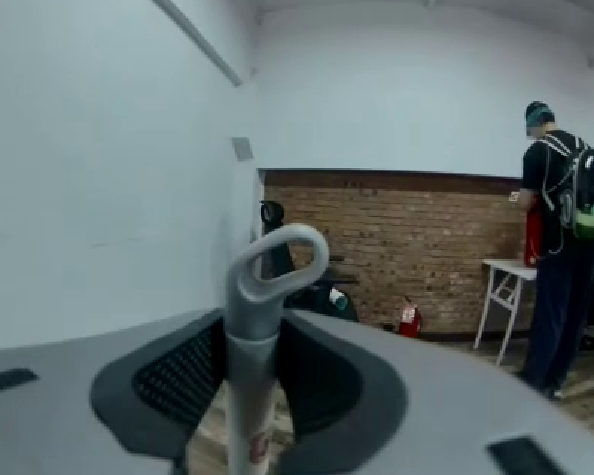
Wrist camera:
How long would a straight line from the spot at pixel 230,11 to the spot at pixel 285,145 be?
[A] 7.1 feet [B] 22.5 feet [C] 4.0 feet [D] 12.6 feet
C
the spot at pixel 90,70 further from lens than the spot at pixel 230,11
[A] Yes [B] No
B
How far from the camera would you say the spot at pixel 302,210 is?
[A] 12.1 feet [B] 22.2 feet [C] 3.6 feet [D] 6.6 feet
D
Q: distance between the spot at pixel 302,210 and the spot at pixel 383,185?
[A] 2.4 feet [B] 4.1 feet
A
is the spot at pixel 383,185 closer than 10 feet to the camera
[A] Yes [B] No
A
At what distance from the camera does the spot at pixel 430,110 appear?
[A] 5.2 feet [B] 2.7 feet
A
